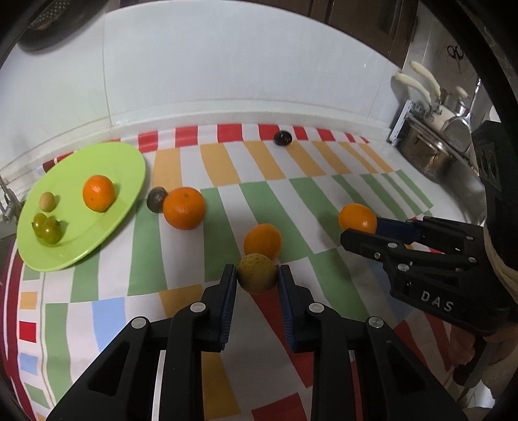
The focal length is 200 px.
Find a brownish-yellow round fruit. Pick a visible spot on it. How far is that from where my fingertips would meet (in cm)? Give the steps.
Where the fingertips would meet: at (256, 271), depth ≈ 13.1 cm
Brownish-yellow round fruit: at (256, 269), depth ≈ 11.7 cm
Ahead = object depth − fingertip depth = 11.7 − 13.1 = -1.4 cm
Right of the fingertips ≈ 0.0 cm
Down from the fingertips ≈ -0.5 cm
Straight-line distance = √(ahead² + right² + down²) = √((-1.4)² + 0.0² + (-0.5)²) = 1.5 cm
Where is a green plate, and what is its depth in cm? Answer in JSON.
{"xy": [117, 161], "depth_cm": 21.8}
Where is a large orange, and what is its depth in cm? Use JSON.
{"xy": [184, 205], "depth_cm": 16.6}
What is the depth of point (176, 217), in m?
0.165
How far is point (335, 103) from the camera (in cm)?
36.7
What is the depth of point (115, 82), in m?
0.187
